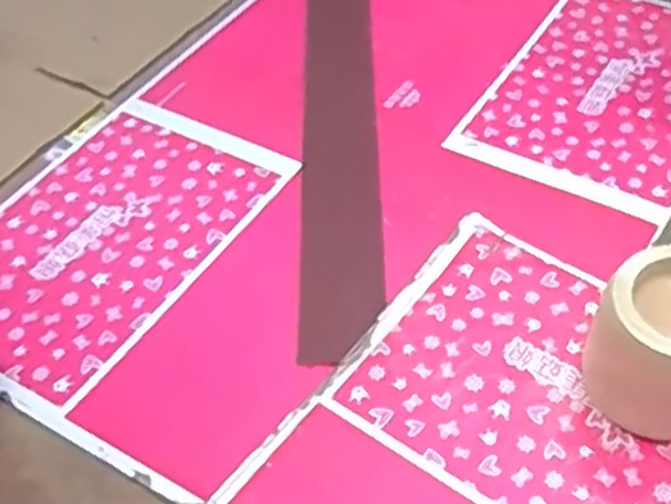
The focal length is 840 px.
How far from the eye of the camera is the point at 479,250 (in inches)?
35.87

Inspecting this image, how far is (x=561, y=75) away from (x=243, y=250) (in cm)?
49.1

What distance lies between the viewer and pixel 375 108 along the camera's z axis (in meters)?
1.11

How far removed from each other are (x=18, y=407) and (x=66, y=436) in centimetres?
6.1

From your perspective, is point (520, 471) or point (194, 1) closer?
point (520, 471)

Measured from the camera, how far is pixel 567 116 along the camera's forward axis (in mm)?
1056

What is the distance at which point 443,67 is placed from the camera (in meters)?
1.15

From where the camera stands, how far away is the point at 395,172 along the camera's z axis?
1028 mm

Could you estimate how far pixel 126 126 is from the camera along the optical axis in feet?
3.77

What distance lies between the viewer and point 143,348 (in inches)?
35.31

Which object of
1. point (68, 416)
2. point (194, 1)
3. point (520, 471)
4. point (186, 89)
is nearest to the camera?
point (520, 471)

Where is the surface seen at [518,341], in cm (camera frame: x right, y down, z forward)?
(18.6, 9.1, 83.6)

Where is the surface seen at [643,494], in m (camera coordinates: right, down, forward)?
(0.271, 0.213, 0.710)

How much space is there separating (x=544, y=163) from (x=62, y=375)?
58.9cm

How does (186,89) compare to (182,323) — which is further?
(186,89)

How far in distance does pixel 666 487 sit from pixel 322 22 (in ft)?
2.69

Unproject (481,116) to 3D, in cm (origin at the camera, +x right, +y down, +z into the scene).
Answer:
(18.8, -17.2, 107.2)

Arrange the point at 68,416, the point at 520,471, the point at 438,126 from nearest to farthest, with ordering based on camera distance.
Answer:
the point at 520,471
the point at 68,416
the point at 438,126

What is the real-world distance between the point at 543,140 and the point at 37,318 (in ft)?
2.02

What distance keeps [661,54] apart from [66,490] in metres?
0.90

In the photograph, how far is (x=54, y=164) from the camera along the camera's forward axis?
3.659ft

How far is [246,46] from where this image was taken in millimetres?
1264
